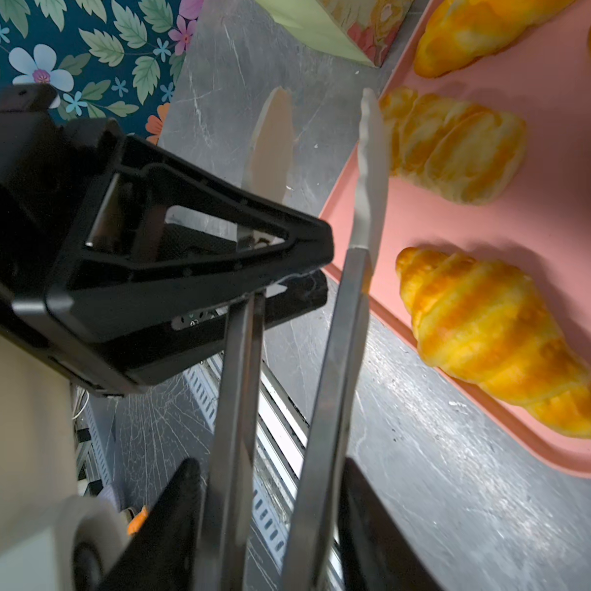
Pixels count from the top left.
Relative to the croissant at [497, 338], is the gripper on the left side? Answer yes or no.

yes

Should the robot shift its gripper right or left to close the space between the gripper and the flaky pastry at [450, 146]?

right

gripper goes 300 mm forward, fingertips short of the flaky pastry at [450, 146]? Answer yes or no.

no

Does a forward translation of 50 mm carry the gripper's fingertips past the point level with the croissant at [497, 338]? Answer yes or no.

no

